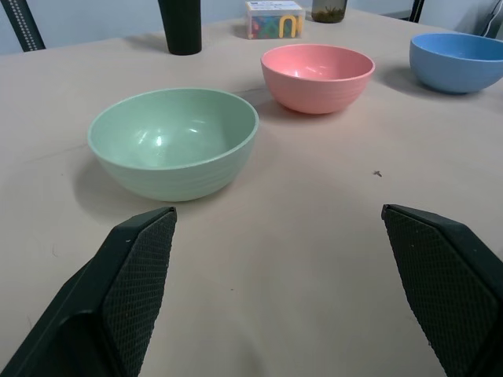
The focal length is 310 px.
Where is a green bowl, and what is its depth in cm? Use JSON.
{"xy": [174, 140], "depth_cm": 29.5}
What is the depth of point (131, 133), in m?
0.276
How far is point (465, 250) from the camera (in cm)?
6.7
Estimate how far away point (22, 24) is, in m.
0.659
